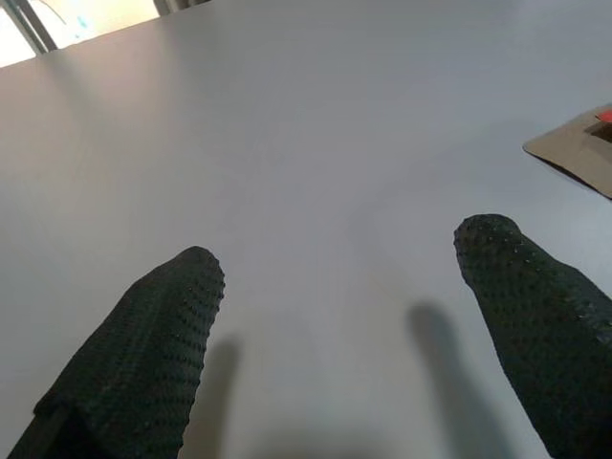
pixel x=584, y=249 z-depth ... 14cm.
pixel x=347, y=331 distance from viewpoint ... 13cm.
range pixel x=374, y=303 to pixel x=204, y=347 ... 7cm.
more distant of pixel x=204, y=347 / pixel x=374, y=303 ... Pixel x=374, y=303.
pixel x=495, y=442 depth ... 10cm.
